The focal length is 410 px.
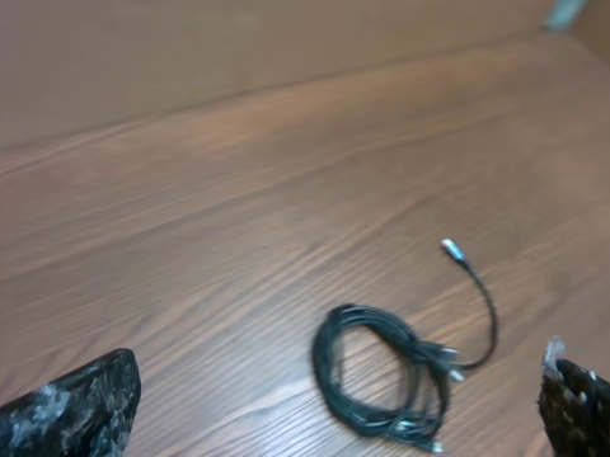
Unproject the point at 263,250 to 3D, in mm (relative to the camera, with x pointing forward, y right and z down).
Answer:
(457, -44, 24)

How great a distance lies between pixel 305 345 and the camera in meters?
0.40

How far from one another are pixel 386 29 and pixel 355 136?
19.5cm

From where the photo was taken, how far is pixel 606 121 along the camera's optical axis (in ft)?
2.25

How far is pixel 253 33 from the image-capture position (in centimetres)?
52.7

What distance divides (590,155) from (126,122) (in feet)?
2.26

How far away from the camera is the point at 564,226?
53.2cm

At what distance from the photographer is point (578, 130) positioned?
657mm

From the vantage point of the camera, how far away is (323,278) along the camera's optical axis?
44.6 centimetres

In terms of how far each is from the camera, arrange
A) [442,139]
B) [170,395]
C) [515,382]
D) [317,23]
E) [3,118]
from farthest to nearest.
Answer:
[442,139]
[317,23]
[3,118]
[515,382]
[170,395]

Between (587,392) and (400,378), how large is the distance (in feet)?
1.13

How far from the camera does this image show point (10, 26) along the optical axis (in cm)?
40.5

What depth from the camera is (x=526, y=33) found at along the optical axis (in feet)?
2.66

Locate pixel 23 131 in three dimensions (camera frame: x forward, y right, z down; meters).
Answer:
(0.487, -0.310, -0.108)

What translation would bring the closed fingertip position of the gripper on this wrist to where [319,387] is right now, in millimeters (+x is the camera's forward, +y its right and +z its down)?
(287, 6, 114)

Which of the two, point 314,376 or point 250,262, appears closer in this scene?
point 314,376

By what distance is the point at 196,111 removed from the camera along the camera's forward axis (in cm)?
56.1

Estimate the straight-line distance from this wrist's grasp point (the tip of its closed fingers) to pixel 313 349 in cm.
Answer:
31.9

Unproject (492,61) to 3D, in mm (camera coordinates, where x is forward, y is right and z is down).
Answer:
(735, 349, -312)

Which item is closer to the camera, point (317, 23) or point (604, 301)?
point (604, 301)

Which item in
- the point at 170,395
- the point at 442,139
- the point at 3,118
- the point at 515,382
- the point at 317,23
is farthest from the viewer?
the point at 442,139

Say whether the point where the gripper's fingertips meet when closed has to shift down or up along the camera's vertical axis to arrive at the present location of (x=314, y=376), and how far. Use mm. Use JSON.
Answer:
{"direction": "down", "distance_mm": 105}

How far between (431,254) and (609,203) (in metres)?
0.32

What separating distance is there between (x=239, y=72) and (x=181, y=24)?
103 mm

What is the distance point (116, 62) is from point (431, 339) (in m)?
0.46

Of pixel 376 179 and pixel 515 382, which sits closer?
pixel 515 382

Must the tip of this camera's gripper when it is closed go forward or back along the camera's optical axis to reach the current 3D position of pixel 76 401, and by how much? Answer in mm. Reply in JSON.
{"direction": "back", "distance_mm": 18}
